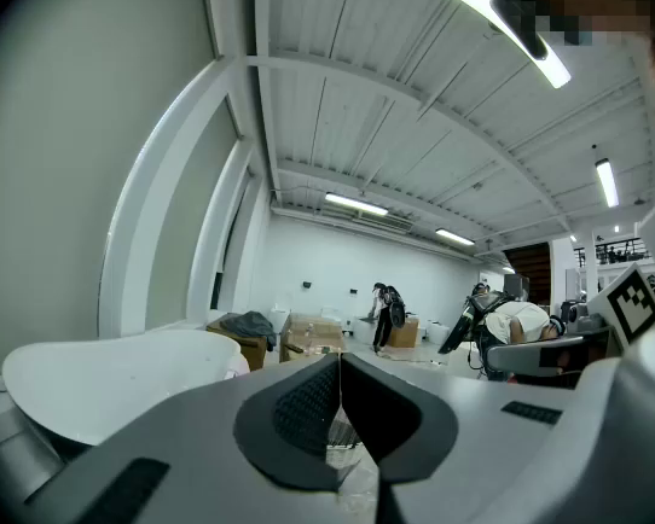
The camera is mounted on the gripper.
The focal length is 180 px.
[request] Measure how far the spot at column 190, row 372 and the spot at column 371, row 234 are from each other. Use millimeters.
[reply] 4253 mm
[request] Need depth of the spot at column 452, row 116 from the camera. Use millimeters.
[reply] 1232 mm
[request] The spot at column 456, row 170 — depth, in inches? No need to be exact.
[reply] 82 in
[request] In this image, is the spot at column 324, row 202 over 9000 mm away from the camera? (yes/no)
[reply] no
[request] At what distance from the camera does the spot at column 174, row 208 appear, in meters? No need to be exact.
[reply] 1.13 m
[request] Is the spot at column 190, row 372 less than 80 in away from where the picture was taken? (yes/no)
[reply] yes
